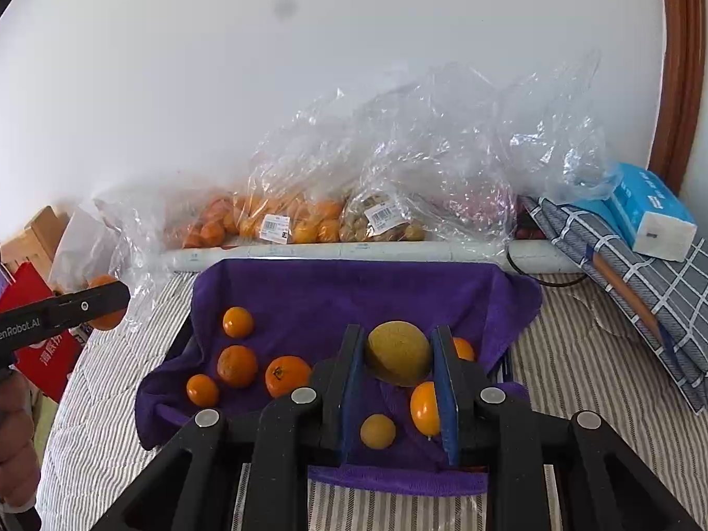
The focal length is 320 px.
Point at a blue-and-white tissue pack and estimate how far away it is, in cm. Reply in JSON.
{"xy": [651, 216], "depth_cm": 26.4}
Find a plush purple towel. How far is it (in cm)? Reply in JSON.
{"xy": [339, 294], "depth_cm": 33.8}
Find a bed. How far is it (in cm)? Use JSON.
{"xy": [599, 393], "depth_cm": 22.4}
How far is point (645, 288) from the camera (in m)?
0.227
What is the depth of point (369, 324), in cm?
30.4
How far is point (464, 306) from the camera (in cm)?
29.5
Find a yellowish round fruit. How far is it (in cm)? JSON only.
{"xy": [398, 353], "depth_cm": 10.8}
